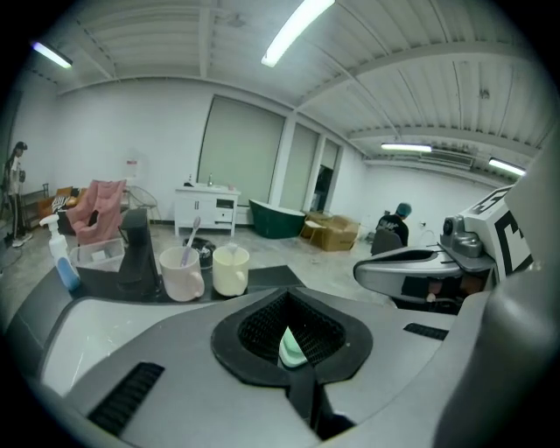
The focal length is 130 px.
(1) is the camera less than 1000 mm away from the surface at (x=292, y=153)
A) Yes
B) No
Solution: B
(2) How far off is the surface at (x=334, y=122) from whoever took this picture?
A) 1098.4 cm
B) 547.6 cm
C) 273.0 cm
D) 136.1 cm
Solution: C
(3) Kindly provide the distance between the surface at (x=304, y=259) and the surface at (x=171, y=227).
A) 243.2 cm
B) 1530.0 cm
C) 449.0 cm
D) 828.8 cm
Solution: A
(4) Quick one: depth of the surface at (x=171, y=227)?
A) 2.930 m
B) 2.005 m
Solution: B
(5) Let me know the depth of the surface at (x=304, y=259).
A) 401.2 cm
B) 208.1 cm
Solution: B
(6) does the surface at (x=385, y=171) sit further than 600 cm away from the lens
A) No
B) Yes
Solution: A
